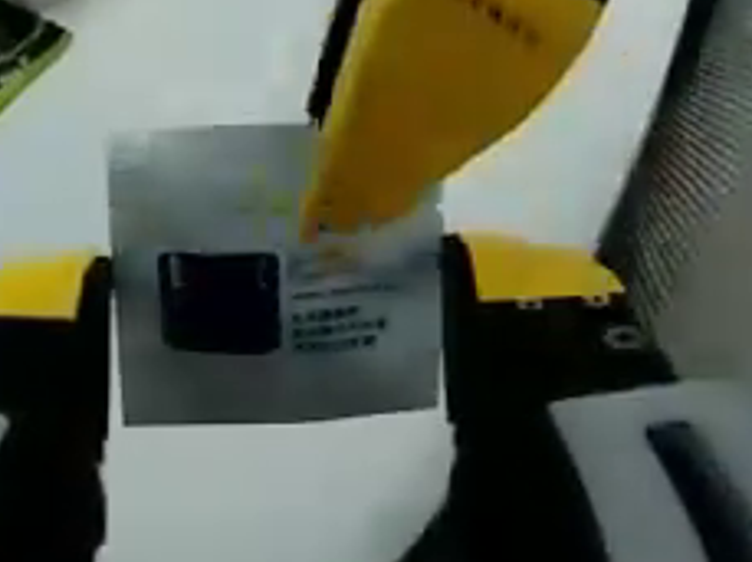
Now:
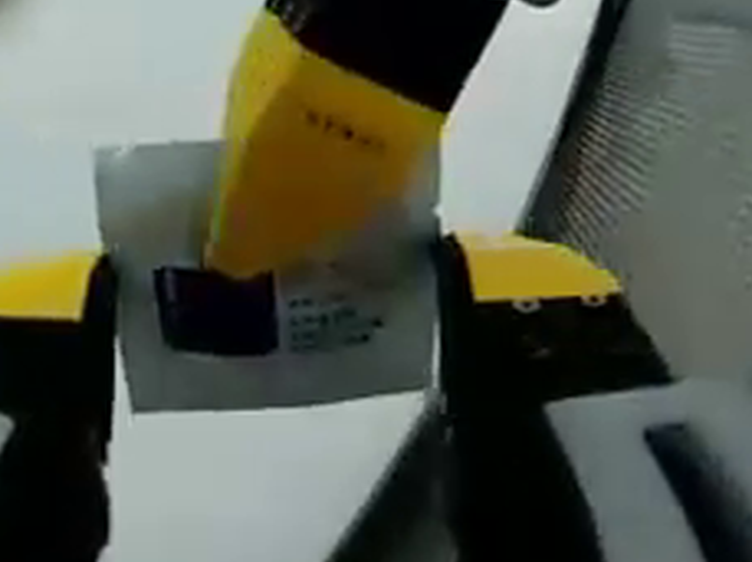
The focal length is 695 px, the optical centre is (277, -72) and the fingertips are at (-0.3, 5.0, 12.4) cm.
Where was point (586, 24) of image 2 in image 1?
[680, 9]
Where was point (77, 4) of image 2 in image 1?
out of view
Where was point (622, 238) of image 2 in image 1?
[714, 219]
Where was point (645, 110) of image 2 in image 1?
[738, 90]
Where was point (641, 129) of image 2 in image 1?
[735, 110]
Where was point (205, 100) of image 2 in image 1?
[298, 79]
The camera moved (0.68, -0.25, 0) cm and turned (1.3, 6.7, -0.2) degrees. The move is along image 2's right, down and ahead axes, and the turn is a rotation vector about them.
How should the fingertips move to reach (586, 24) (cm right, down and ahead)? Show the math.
Same point in image 1: (680, 9)
Lens distortion: too large to triangulate
Depth ≈ 28.9 cm
Right of the camera ≈ 13.9 cm
Down from the camera ≈ 4.3 cm
From the fingertips = (right, down, depth) − fingertips = (13.9, 4.3, 28.9) − (-0.3, 5.0, 12.4) = (14.2, -0.7, 16.5) cm
Between the fingers? no
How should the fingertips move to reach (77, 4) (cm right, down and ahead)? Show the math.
Same point in image 1: out of view, so can't triangulate
Depth ≈ 36.7 cm
Right of the camera ≈ -10.9 cm
Down from the camera ≈ 4.2 cm
From the fingertips = (right, down, depth) − fingertips = (-10.9, 4.2, 36.7) − (-0.3, 5.0, 12.4) = (-10.6, -0.8, 24.3) cm
Between the fingers? no
